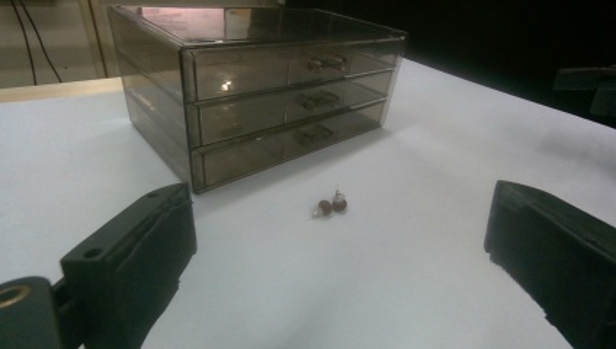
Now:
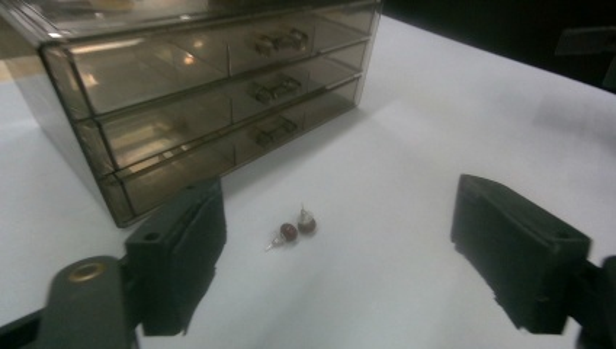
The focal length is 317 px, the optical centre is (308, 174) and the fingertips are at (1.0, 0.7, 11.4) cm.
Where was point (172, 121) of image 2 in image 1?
[241, 115]
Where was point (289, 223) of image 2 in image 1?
[326, 200]
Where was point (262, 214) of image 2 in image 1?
[303, 195]
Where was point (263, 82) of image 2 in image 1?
[310, 93]
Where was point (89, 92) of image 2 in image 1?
[198, 84]
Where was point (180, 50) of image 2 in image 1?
[258, 61]
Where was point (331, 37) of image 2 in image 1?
[362, 65]
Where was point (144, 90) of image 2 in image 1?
[229, 88]
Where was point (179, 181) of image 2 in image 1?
[238, 165]
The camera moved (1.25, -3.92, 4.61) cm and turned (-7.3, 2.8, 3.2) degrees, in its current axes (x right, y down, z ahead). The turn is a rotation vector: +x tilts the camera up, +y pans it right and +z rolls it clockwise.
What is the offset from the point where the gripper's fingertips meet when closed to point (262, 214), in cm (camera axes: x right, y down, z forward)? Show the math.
Same point in image 1: (303, 195)
Lens distortion: small
With the camera's turn undone = (303, 195) rotated by (7.3, -2.8, -3.2) degrees = (288, 155)
Parallax in y = 155 - 214 = -59 px
Pixels from centre = 155 - 174 = -19 px
Depth = (focal length * move down - pixels from centre * move ahead) / parallax = (317 * (-3.92) - (-19) * 4.61) / (-59) = (-1242.64 - (-87.59)) / (-59) = -1155.05 / (-59) = 19.6 cm
Right of the camera = (x - centre x) * depth / focal length = (262 - 308) * 19.6 / 317 = -2.8 cm
Down from the camera = (y - centre y) * depth / focal length = (214 - 174) * 19.6 / 317 = 2.5 cm
From the fingertips = (right, down, depth) - fingertips = (-2.8, 2.5, 19.6) - (1.0, 0.7, 11.4) = (-3.8, 1.8, 8.2) cm
Between the fingers? no
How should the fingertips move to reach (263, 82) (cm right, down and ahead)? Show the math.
Same point in image 1: (310, 93)
Lens distortion: small
With the camera's turn undone = (310, 93) rotated by (7.3, -2.8, -3.2) degrees = (288, 49)
Parallax in y = 49 - 82 = -33 px
Pixels from centre = 49 - 174 = -125 px
Depth = (focal length * move down - pixels from centre * move ahead) / parallax = (317 * (-3.92) - (-125) * 4.61) / (-33) = (-1242.64 - (-576.25)) / (-33) = -666.39 / (-33) = 20.2 cm
Right of the camera = (x - centre x) * depth / focal length = (263 - 308) * 20.2 / 317 = -2.9 cm
Down from the camera = (y - centre y) * depth / focal length = (82 - 174) * 20.2 / 317 = -5.9 cm
From the fingertips = (right, down, depth) - fingertips = (-2.9, -5.9, 20.2) - (1.0, 0.7, 11.4) = (-3.9, -6.6, 8.8) cm
Between the fingers? no
